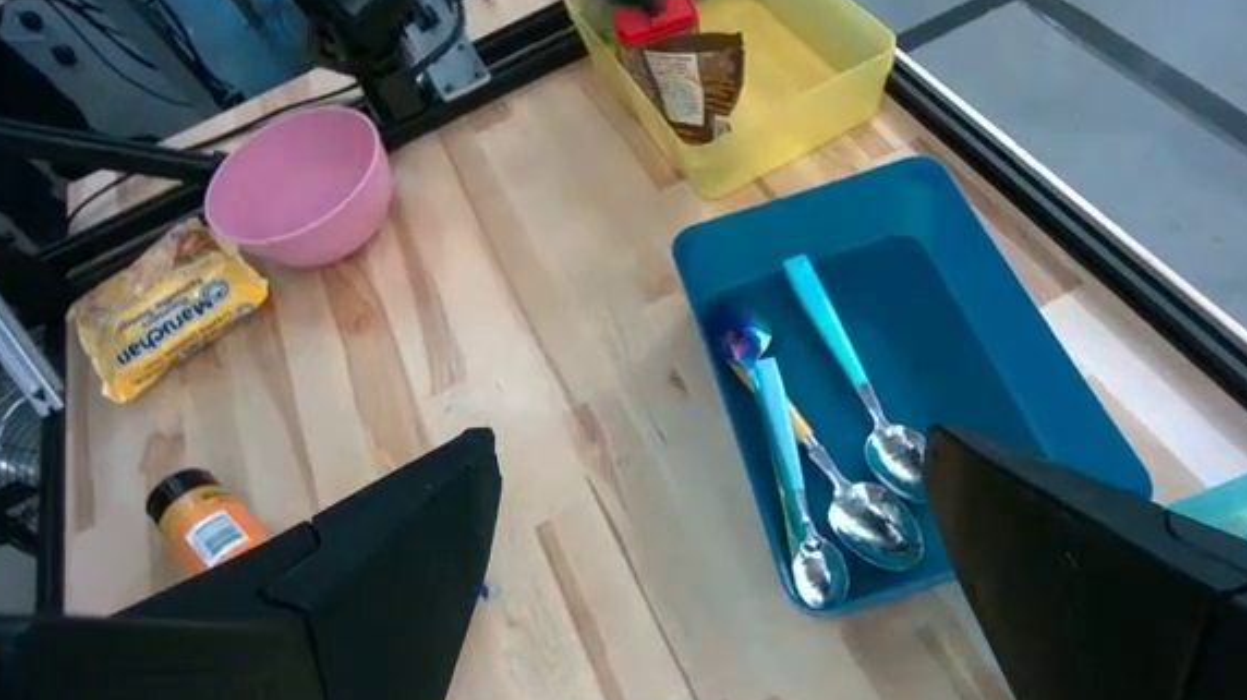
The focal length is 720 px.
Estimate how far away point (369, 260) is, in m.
0.604
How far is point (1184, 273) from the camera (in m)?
1.370
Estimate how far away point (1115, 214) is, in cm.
146.2
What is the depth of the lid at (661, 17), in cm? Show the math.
True span ~ 6.4 cm
Edge pixels: (616, 32), (695, 7)
Apparent span = sqrt((695 - 616)**2 + (32 - 7)**2) = 83 px
Depth = focal length * true span / apparent span = 720 * 6.4 / 83 = 55.5 cm
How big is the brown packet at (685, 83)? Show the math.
True span ~ 8.3 cm
Edge pixels: (682, 36), (689, 142)
Apparent span = sqrt((689 - 682)**2 + (142 - 36)**2) = 106 px
